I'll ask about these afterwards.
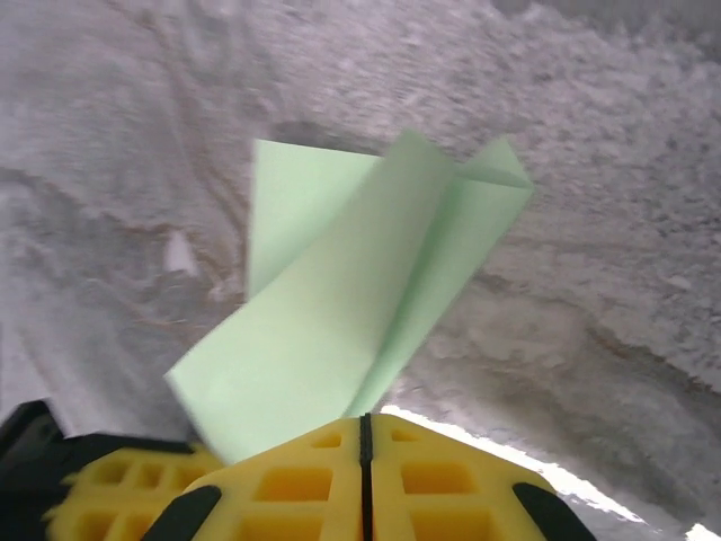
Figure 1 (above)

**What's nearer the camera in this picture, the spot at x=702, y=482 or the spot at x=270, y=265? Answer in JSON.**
{"estimate": "spot at x=702, y=482"}

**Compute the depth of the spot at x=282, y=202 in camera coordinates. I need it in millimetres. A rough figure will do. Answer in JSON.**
{"estimate_mm": 135}

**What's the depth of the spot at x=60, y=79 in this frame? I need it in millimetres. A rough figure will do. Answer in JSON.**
{"estimate_mm": 221}

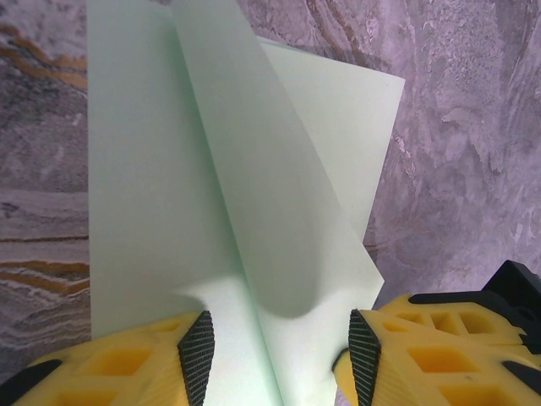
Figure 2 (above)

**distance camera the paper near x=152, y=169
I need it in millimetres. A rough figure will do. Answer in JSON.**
{"estimate_mm": 71}

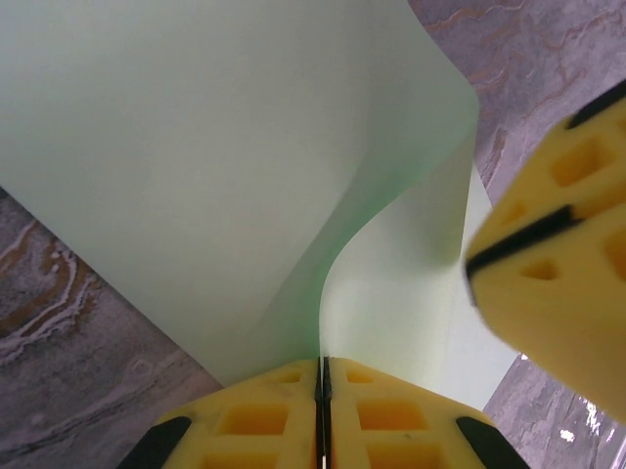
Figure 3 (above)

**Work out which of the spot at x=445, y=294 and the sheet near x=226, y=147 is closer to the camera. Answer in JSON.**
{"estimate": "sheet near x=226, y=147"}

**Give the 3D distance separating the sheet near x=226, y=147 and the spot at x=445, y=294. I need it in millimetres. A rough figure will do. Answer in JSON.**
{"estimate_mm": 81}

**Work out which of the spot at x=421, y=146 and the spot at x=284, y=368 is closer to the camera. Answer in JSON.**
{"estimate": "spot at x=284, y=368"}

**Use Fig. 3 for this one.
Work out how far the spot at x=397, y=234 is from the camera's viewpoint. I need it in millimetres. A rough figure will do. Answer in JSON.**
{"estimate_mm": 106}

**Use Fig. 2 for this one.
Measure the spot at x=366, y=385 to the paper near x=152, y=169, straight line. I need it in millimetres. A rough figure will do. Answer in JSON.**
{"estimate_mm": 71}

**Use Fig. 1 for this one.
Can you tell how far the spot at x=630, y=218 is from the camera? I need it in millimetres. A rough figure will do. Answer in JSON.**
{"estimate_mm": 81}

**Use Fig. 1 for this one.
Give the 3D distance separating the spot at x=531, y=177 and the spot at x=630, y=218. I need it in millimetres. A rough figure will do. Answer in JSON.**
{"estimate_mm": 20}

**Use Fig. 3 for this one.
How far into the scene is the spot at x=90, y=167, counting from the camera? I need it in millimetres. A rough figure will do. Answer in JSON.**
{"estimate_mm": 64}

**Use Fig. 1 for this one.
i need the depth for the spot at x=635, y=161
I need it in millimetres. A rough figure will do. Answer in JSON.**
{"estimate_mm": 79}

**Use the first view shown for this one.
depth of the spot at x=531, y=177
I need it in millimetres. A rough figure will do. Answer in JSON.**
{"estimate_mm": 90}

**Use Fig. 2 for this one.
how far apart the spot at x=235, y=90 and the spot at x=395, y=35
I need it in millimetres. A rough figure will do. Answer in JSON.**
{"estimate_mm": 68}

